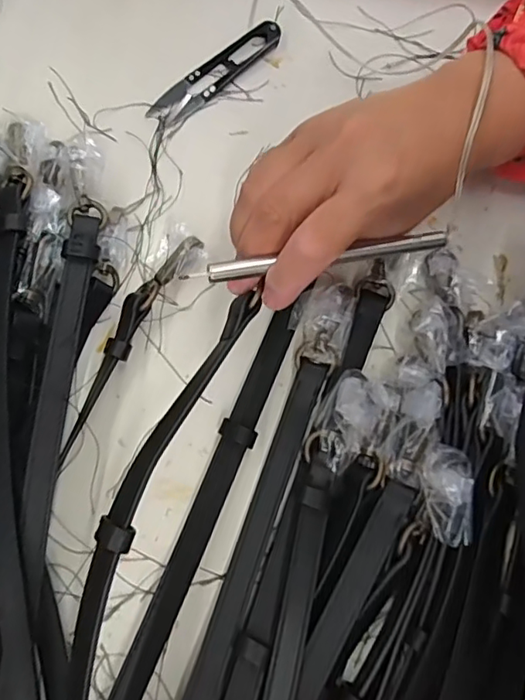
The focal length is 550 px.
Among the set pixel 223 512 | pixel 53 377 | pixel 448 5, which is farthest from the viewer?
pixel 448 5

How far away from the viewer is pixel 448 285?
32.9 cm

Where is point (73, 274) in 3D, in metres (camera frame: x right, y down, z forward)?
(-0.108, -0.043, 0.303)

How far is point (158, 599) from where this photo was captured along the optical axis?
0.312 meters

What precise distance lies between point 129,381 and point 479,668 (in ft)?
0.749

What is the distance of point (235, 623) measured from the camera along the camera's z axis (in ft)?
1.020

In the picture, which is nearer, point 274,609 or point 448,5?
point 274,609

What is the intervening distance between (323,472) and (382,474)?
0.030 metres

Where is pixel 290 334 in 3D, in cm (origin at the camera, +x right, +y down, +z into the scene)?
(1.5, -1.0, 32.6)

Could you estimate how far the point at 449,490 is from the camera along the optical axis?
279mm

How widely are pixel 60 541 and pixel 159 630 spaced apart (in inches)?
2.76

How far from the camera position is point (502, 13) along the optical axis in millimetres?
305

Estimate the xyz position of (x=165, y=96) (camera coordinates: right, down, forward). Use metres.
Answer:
(-0.064, -0.166, 0.341)

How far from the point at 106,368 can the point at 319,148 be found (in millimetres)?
164

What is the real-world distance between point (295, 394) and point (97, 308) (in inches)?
4.96

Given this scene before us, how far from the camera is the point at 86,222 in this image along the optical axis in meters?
0.307

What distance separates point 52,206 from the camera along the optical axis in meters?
0.301

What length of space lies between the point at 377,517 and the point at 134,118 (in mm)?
276

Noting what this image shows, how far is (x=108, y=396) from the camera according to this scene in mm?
323

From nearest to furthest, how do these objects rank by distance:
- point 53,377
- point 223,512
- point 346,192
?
point 346,192, point 53,377, point 223,512

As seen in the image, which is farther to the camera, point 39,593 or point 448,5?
point 448,5

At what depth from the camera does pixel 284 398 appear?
1.074ft
